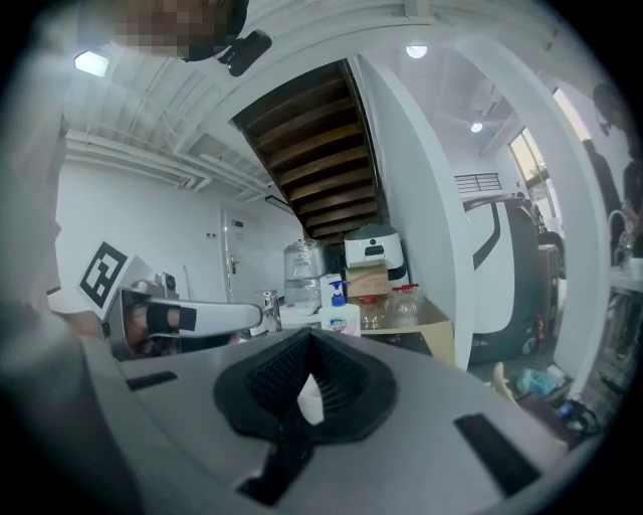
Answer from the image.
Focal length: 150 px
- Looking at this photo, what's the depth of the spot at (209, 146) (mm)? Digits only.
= 1487
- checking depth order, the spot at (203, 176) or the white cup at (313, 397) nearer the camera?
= white cup at (313, 397)
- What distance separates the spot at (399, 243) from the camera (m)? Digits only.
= 1.236
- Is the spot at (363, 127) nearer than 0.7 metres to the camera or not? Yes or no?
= No
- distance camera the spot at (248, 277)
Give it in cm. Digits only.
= 272.1
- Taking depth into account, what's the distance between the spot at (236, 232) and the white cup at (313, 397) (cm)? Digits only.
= 289.0
